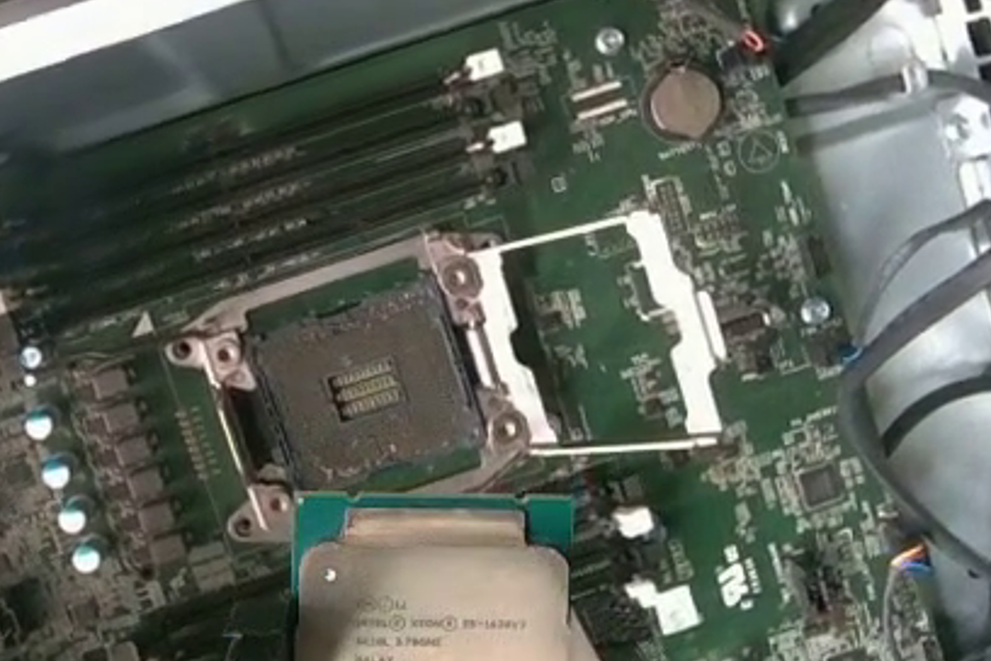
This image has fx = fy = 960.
Which of the cpu or the socket would a ball rolled straight from the camera at constant speed hit first, if aimed at each in turn?

the cpu

A laser rangefinder at the camera fires one pulse that strikes both the cpu and the socket. Does the reflection off the cpu come back later?

no

